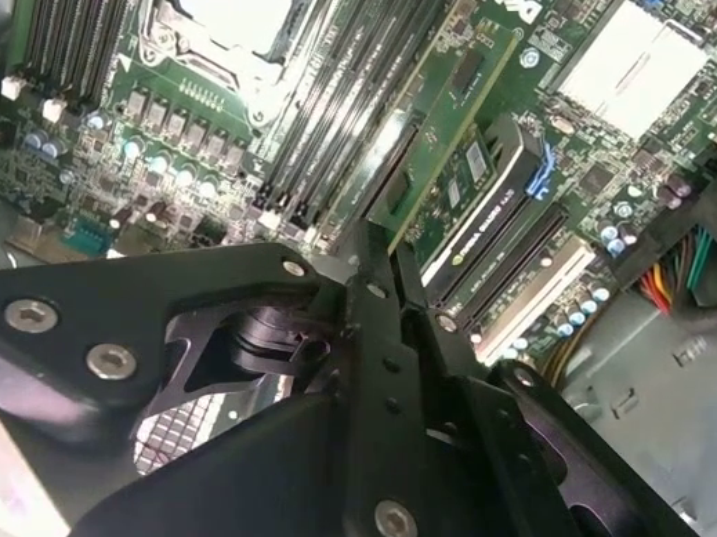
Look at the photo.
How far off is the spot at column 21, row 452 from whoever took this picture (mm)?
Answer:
Depth: 65 mm.
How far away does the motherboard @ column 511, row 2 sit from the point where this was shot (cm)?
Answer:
The camera is 23.0 cm from the motherboard @ column 511, row 2.
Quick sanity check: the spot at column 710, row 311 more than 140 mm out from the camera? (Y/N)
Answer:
Y
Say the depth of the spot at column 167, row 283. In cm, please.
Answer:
Its depth is about 9.3 cm.
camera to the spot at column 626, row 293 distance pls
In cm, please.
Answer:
Around 29.0 cm.
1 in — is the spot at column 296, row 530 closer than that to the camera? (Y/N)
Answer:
N
